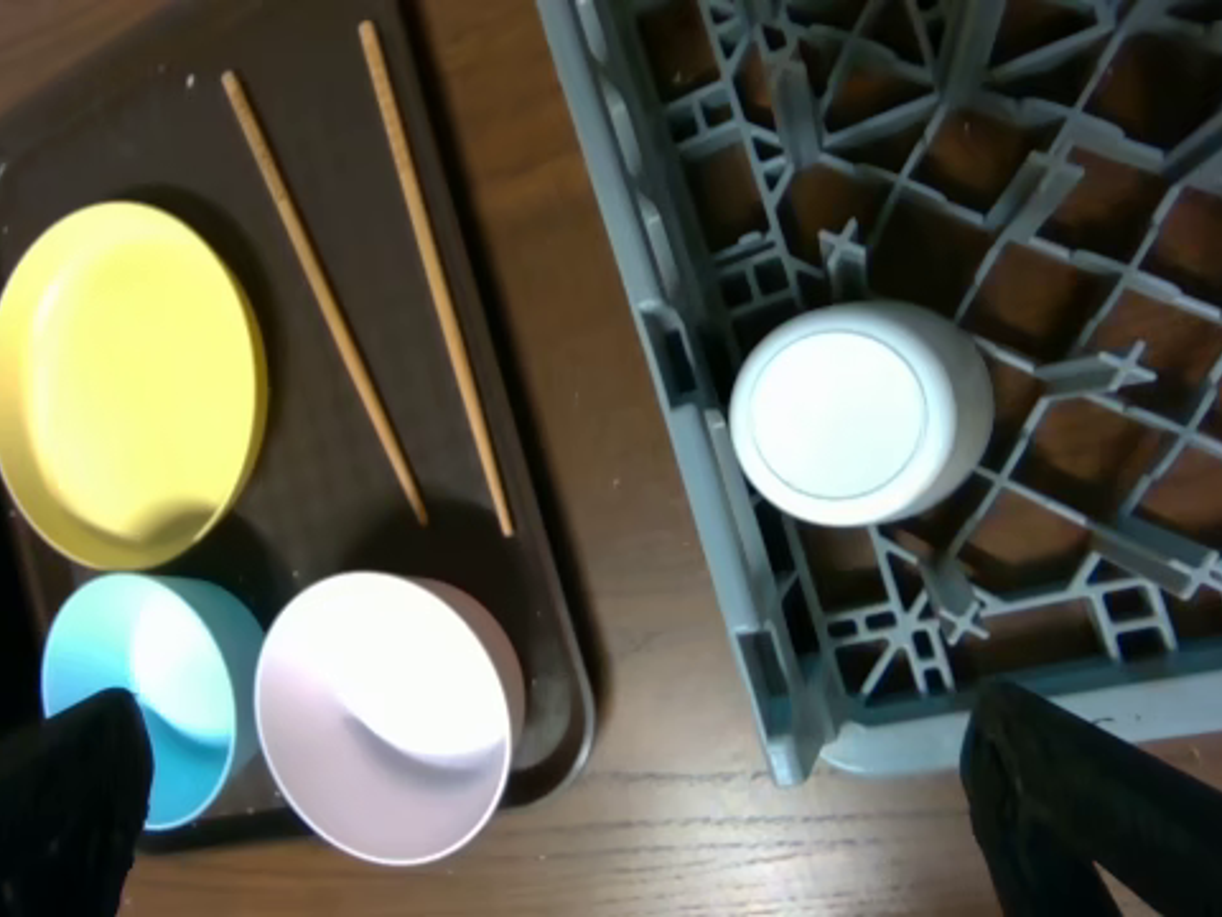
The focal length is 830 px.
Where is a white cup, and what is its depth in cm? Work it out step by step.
Pixel: (861, 406)
Edge pixels: (848, 307), (874, 519)
Apparent size = sqrt((874 - 848)^2 + (519 - 307)^2) = 214 px
Physical size ≈ 5.5 cm
Distance from the camera = focal length * physical size / apparent size = 830 * 5.5 / 214 = 21.3 cm
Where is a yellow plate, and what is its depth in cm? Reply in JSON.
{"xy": [126, 352], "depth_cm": 43.1}
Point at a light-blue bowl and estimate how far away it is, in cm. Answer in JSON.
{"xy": [154, 635], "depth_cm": 41.9}
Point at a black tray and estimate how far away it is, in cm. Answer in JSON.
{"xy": [126, 136], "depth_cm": 42.8}
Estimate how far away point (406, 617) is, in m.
0.364
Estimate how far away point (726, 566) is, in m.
0.229
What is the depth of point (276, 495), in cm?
40.3
